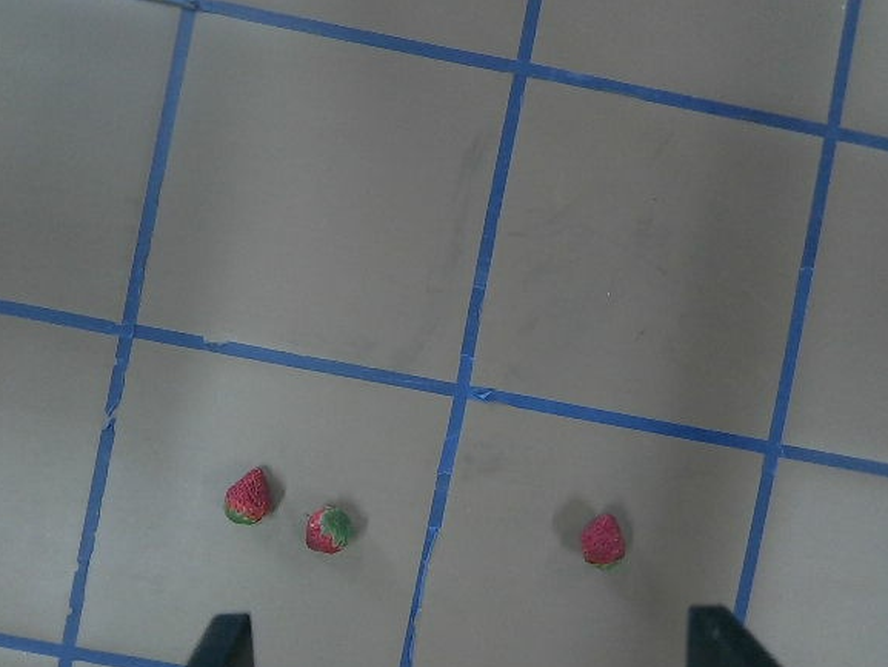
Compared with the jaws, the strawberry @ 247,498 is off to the left.
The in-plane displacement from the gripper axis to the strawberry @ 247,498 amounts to 13 cm to the left and 7 cm down.
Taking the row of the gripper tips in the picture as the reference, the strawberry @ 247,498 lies above it.
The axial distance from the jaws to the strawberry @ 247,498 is 33 cm.
